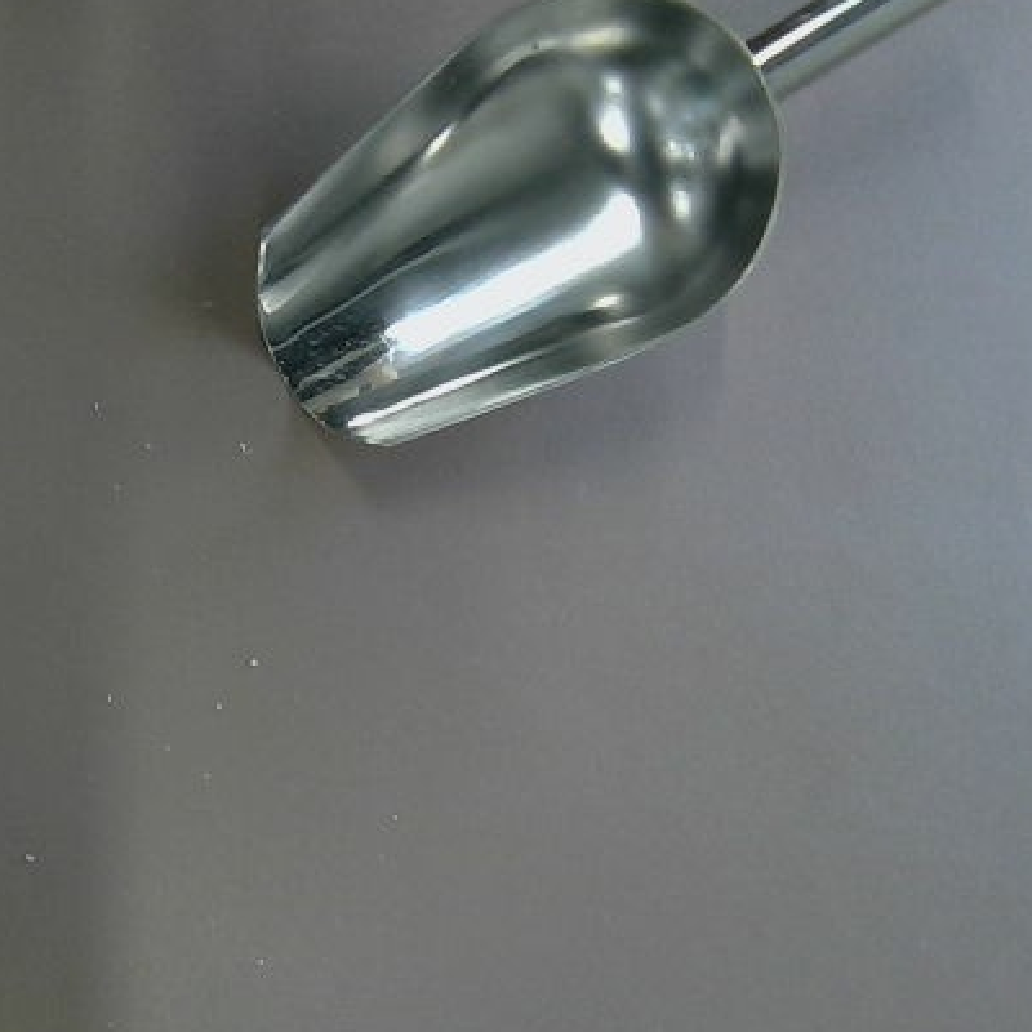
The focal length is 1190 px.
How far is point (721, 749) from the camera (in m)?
0.359
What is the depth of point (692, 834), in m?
0.358
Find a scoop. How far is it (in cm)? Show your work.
Position in the image: (527, 220)
Endpoints: (518, 5), (745, 273)
Size in pixels = √((745 − 518)² + (273 − 5)²) = 351 px
True size ≈ 9.4 cm
Depth = focal length × true size / size in pixels = 1190 × 9.4 / 351 = 31.9 cm
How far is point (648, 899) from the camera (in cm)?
35.7
